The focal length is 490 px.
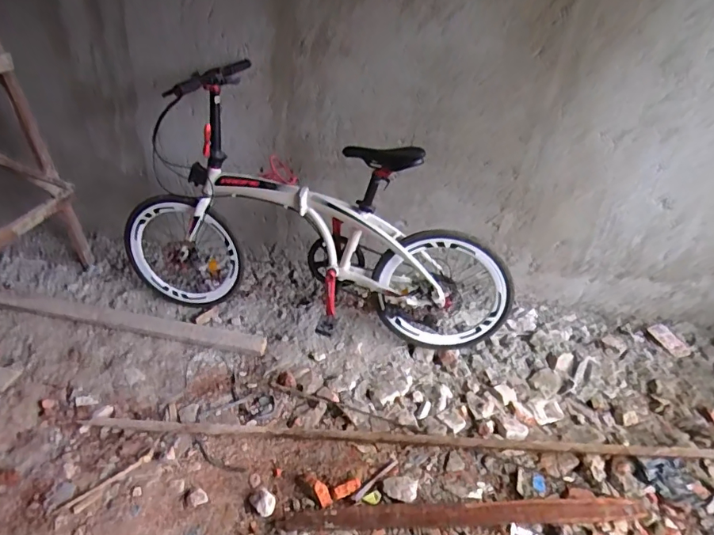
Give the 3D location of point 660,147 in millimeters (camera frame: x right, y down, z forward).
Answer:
(1044, -415, 1766)

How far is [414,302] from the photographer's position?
178.9 centimetres

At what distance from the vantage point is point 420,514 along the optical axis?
1368mm

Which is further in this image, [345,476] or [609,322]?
[609,322]

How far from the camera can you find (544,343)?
1988mm

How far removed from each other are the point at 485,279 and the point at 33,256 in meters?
2.182

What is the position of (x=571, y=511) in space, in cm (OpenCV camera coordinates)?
(58.4, 66.9, 138.1)

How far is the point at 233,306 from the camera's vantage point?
2111 mm

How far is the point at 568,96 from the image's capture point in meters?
1.712

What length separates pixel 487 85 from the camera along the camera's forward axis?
176.7 centimetres

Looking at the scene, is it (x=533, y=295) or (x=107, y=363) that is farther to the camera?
(x=533, y=295)

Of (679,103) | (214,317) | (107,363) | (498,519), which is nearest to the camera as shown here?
(498,519)

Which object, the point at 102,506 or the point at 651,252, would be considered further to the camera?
the point at 651,252

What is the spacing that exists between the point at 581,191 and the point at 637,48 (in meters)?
0.494

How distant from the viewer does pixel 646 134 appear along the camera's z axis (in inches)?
68.68

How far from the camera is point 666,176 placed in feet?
5.946

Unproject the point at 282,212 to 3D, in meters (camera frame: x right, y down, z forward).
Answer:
(-0.312, -0.229, 2.023)

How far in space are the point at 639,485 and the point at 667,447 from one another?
0.175 metres

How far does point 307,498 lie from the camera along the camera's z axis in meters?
1.428

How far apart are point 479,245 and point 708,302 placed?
109.0 centimetres

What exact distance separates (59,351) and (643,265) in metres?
2.360

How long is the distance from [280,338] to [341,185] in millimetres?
674

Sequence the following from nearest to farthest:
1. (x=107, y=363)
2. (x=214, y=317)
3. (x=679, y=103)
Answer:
(x=679, y=103), (x=107, y=363), (x=214, y=317)
